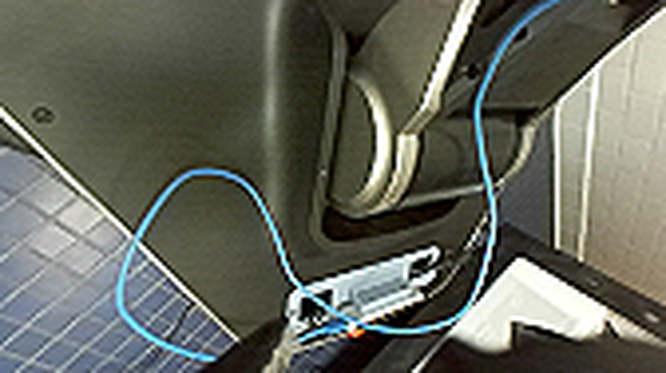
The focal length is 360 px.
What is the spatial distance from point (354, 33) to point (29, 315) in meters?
0.636

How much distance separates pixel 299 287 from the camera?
1.070 ft

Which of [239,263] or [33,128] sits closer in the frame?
[33,128]

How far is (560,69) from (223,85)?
0.234m

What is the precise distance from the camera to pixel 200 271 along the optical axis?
0.947ft

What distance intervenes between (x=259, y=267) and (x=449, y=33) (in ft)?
0.782

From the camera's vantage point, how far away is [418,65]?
0.722 feet

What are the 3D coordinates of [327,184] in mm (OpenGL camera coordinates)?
(-1, 10, -300)

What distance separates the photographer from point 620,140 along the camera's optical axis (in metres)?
1.097

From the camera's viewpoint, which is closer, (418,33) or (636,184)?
(418,33)

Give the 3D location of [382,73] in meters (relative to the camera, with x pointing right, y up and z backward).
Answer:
(0.037, 0.084, -0.243)

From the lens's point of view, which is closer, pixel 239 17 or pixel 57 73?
pixel 57 73

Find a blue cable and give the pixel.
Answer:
[204,172]

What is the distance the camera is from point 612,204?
1296 millimetres

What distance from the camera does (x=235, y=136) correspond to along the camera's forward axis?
27.1 cm

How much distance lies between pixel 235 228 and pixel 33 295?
0.466m

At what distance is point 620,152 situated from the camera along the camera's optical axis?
1.125 meters

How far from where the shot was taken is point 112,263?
59.1 centimetres
